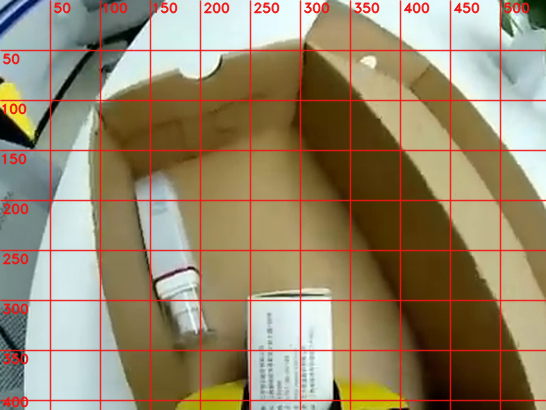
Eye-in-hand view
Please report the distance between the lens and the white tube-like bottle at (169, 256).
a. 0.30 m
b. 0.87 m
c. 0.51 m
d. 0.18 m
d. 0.18 m
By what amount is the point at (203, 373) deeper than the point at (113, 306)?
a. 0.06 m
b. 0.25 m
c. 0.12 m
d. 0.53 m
a. 0.06 m
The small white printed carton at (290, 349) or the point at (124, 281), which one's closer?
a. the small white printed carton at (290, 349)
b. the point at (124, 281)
a. the small white printed carton at (290, 349)
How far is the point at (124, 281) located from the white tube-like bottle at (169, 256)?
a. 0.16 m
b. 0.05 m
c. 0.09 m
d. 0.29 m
b. 0.05 m
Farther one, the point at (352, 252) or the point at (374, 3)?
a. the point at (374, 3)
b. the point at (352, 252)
a. the point at (374, 3)
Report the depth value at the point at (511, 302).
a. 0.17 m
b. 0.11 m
b. 0.11 m
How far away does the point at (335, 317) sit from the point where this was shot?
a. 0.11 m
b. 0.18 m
b. 0.18 m
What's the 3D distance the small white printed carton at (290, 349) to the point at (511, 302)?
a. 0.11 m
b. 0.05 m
a. 0.11 m
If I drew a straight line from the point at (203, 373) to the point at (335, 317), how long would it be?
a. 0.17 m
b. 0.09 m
b. 0.09 m
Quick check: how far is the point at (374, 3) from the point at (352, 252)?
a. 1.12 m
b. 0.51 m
b. 0.51 m
